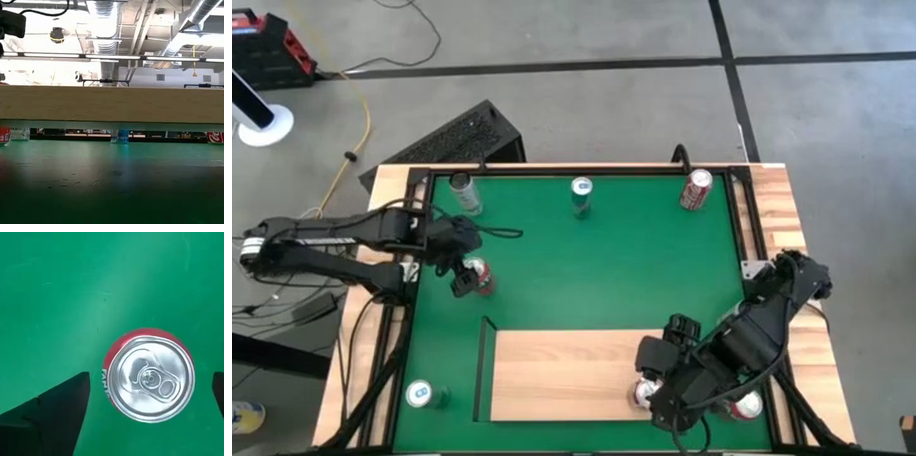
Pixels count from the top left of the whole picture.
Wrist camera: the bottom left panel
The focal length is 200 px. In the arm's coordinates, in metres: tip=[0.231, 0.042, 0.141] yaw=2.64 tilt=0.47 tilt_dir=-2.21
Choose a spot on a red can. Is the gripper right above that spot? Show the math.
Red can: at (149, 378)
Where the gripper would land: (150, 380)
Error right in the picture ≈ -0.001 m
Error up in the picture ≈ 0.002 m
Picture right, in the arm's axes = (cos(yaw), sin(yaw)) = (cos(2.64), sin(2.64)) = (-0.877, 0.481)
Picture up, in the arm's axes = (-sin(yaw), cos(yaw)) = (-0.481, -0.877)
Move = error right × picture right + error up × picture up = -0.001 × (-0.877, 0.481) + 0.002 × (-0.481, -0.877) = (0.000, -0.002) m
Goal = tip + move = (0.231, 0.042) + (0.000, -0.002) = (0.231, 0.040) m
Length of the move = √(0.000² + (-0.002)²) = 0.002 m
Lined up (within 0.02 m)? 0.002 < 0.02, so yes
